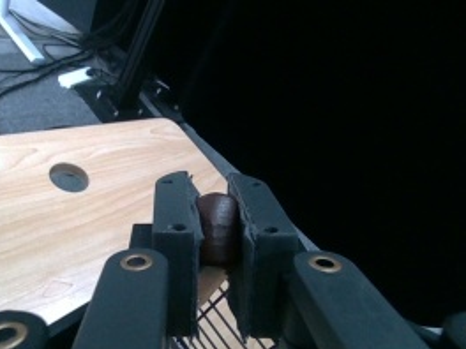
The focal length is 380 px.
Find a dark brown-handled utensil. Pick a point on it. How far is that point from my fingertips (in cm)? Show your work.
Where the fingertips would meet: at (216, 237), depth ≈ 11.4 cm
Dark brown-handled utensil: at (216, 226), depth ≈ 9.8 cm
Ahead = object depth − fingertip depth = 9.8 − 11.4 = -1.6 cm
Right of the fingertips ≈ -0.1 cm
Down from the fingertips ≈ -0.4 cm
Straight-line distance = √(ahead² + right² + down²) = √((-1.6)² + (-0.1)² + (-0.4)²) = 1.7 cm
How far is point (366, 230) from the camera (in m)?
1.165
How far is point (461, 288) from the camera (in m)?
1.036
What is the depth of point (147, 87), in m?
1.812
